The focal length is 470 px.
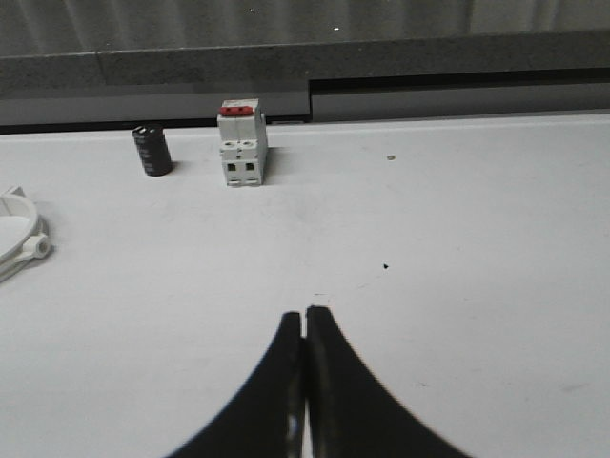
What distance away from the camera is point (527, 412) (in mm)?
258

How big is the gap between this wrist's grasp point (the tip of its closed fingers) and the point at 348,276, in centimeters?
23.7

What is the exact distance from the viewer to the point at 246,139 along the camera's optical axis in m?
0.446

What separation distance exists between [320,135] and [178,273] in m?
0.250

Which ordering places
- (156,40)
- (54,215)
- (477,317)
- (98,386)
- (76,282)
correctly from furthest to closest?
(156,40), (54,215), (76,282), (477,317), (98,386)

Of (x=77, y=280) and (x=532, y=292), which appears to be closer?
(x=532, y=292)

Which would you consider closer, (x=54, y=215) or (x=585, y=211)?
(x=585, y=211)

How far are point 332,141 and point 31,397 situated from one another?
1.197 ft

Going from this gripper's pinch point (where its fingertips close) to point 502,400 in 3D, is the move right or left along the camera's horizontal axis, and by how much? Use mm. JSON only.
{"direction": "right", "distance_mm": 109}

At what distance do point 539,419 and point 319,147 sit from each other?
0.337 metres

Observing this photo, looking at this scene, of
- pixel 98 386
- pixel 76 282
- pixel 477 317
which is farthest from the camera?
pixel 76 282

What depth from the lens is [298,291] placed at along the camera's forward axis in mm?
341

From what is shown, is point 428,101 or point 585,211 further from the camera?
point 428,101

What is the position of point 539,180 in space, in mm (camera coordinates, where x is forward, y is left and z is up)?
(436, -219, 34)

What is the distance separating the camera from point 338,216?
0.412 m

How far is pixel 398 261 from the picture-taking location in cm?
36.0

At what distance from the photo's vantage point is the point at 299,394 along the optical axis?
7.7 centimetres

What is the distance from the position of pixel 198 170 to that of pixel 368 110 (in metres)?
0.216

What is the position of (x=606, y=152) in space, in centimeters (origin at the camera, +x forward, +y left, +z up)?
(46.9, -30.2, 6.5)

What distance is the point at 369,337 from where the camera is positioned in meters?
0.304

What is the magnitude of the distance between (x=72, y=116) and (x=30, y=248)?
0.259 metres

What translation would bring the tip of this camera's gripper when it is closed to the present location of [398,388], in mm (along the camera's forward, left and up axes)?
(158, -53, -67)

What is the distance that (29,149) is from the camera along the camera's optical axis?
0.550 metres

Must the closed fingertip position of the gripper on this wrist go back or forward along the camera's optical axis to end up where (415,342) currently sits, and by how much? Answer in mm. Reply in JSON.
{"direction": "forward", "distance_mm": 183}

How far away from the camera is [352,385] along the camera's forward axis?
0.258ft

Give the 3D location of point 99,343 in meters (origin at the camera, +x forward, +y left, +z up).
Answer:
(0.315, 0.135, -0.083)

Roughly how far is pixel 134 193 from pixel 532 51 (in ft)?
1.399
